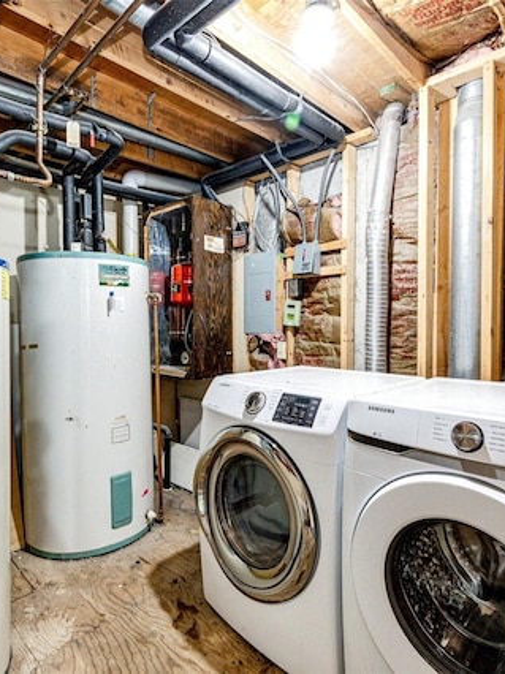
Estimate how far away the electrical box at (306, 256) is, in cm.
257.0
